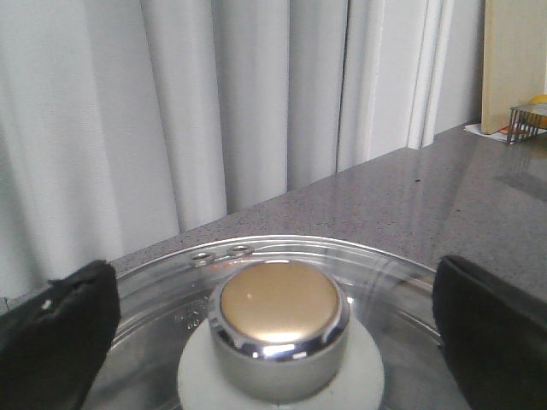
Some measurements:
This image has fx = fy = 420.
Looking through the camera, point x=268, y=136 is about 24 inches away.
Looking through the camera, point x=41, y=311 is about 3 inches away.
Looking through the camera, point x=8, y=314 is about 3 inches away.
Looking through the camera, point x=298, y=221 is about 22 inches away.
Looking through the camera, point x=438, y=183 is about 26 inches away.
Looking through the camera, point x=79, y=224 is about 18 inches away.
